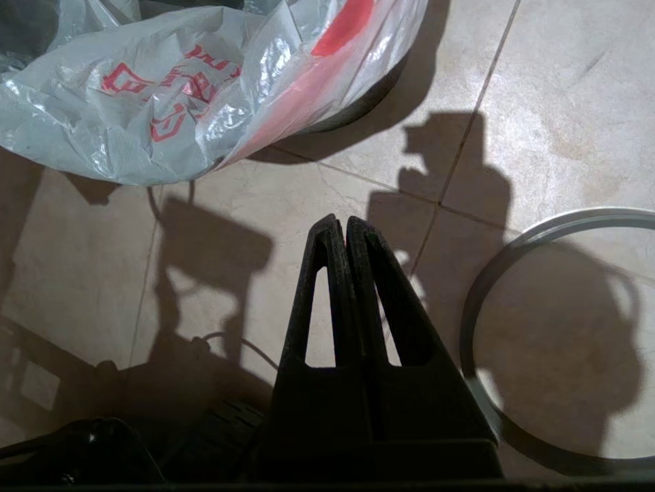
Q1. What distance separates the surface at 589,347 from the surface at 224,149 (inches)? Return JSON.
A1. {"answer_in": 15.3}

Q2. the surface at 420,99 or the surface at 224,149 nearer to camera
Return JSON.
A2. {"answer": "surface at 224,149"}

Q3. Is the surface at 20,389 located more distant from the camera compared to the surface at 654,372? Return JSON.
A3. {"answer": true}

